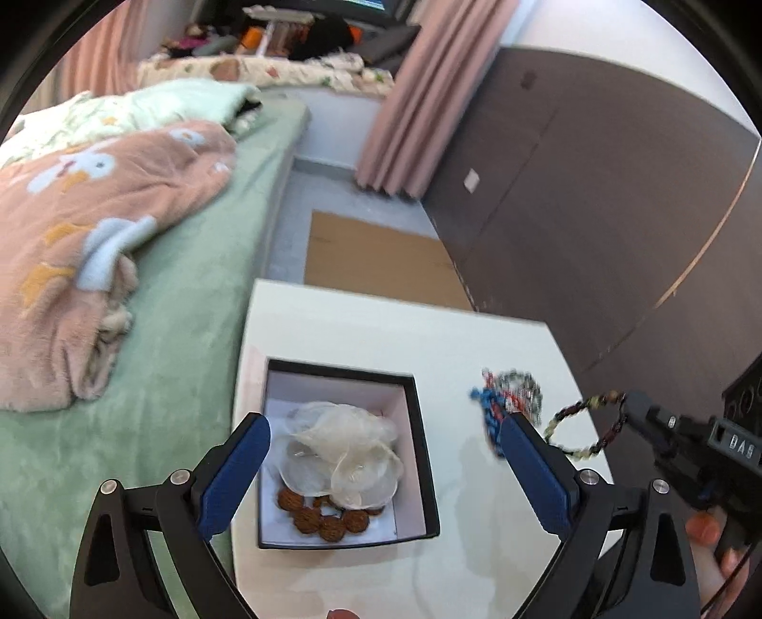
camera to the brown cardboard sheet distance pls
About 1116 mm.
